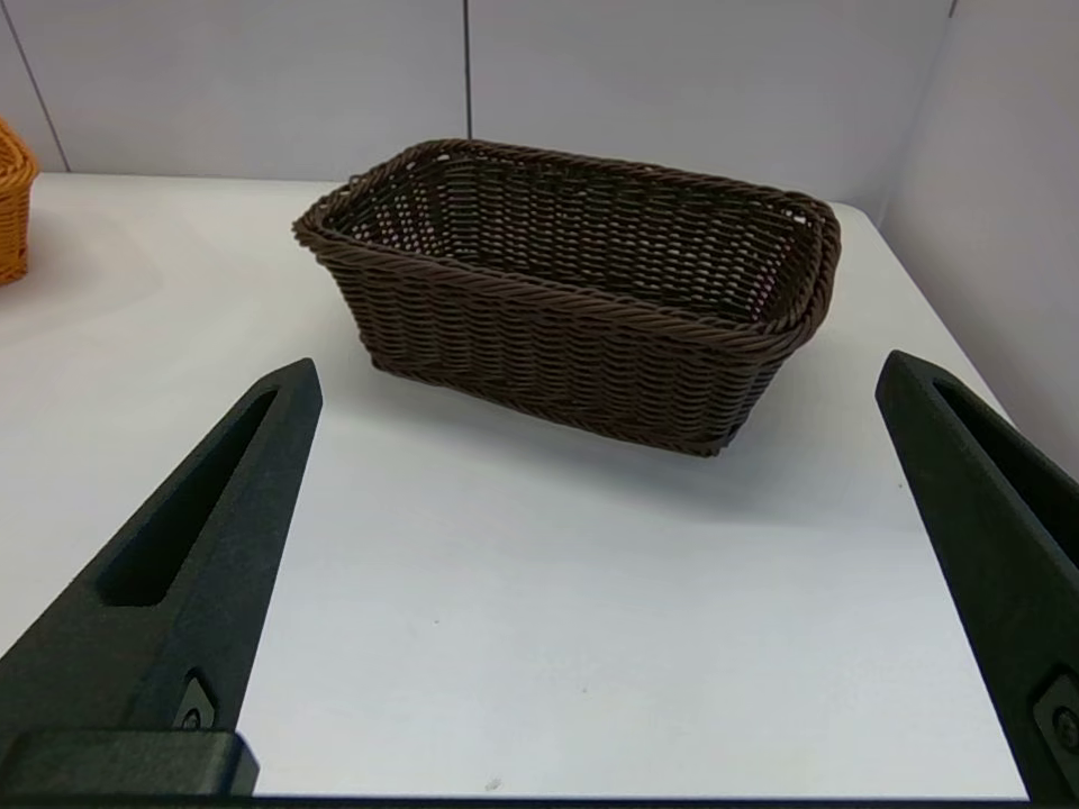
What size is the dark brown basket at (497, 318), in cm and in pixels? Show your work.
Actual size ≈ 26.6 cm
Opposite edges: (295, 232), (810, 337)
Apparent size = √((810 - 295)² + (337 - 232)²) = 526 px
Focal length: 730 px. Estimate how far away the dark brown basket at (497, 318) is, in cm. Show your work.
Depth = focal length · actual size / apparent size = 730 · 26.6 / 526 = 36.9 cm
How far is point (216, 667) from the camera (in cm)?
8.0
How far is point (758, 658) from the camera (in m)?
0.292
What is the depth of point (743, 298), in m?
0.481
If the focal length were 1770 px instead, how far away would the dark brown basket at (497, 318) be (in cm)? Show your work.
Depth = focal length · actual size / apparent size = 1770 · 26.6 / 526 = 89.5 cm
